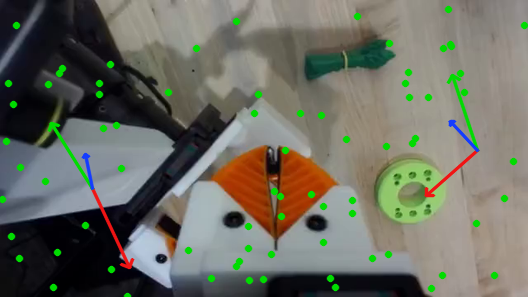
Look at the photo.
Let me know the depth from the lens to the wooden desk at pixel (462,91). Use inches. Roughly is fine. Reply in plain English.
15 inches or so.
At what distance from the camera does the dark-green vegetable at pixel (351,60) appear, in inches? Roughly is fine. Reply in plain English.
About 14 inches.
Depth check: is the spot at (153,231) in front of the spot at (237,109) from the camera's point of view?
Yep
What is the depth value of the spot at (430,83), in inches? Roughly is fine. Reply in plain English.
Depth: 15 inches.
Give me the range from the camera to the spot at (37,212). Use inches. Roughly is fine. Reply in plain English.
It's 6 inches away.
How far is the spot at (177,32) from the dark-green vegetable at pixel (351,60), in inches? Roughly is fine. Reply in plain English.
Close to 8 inches.
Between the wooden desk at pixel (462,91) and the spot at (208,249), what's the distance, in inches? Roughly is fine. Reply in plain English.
It's about 15 inches.
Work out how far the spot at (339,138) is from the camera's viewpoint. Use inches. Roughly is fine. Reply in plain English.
It's 16 inches away.
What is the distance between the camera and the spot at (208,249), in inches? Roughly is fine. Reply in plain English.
4 inches from the camera.
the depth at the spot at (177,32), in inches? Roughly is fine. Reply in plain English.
14 inches, roughly.
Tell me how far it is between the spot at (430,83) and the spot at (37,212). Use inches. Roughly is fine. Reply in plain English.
About 16 inches, straight-line.
